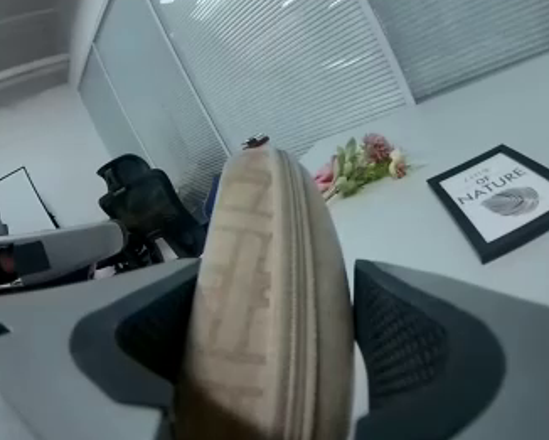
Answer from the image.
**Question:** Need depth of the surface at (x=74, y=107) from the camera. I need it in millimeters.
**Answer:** approximately 2538 millimeters

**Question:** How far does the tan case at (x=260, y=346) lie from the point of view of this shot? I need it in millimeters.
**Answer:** approximately 83 millimeters

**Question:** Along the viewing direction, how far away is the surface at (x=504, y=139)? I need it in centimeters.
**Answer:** approximately 34.7 centimeters

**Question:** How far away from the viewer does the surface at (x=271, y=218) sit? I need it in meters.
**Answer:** approximately 0.102 meters

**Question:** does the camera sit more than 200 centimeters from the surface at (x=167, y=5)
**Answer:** no

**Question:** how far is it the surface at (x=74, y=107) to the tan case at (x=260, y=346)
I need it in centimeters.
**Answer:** approximately 378.3 centimeters

